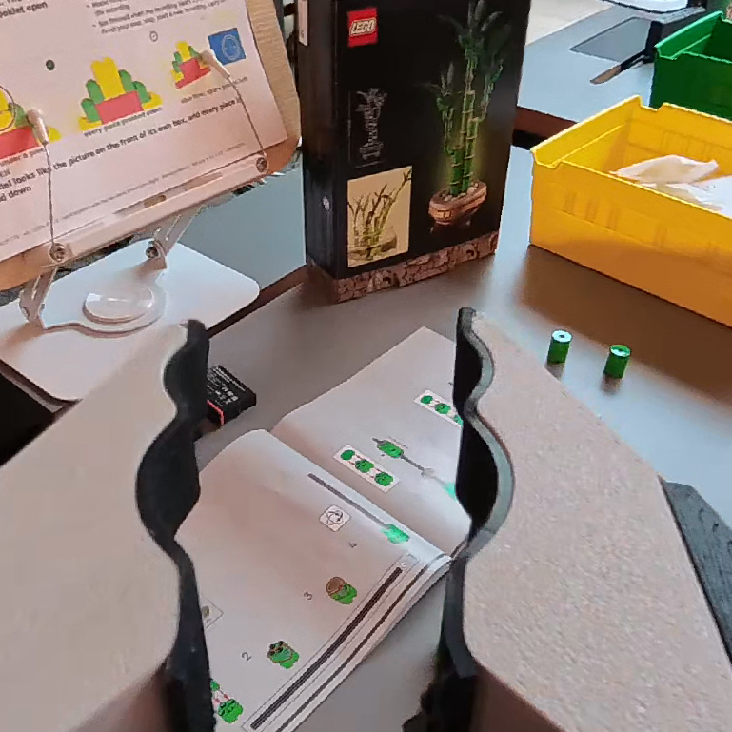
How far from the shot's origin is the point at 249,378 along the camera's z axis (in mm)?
628

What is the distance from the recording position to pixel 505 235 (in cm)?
83.0

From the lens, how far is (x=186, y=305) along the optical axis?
2.308 ft

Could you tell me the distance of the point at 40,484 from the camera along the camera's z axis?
0.09 metres

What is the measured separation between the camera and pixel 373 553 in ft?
1.56

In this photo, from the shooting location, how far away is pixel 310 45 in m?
0.61

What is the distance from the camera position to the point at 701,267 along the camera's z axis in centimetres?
69.3

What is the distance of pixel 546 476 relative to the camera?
94 mm
